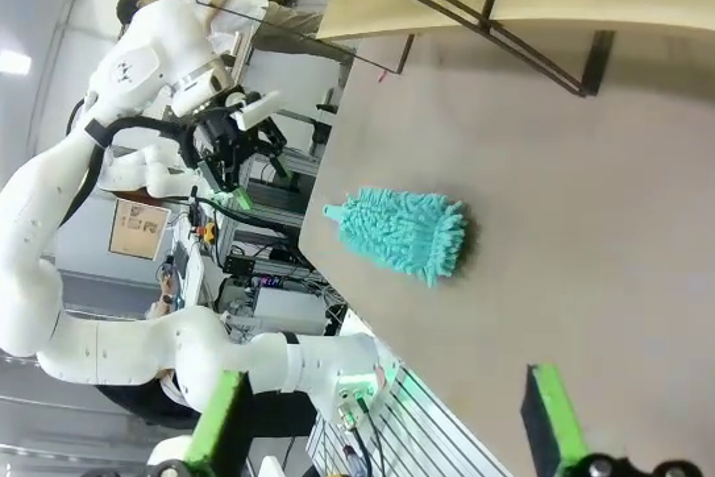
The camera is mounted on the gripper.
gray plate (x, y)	can't see any gray plate
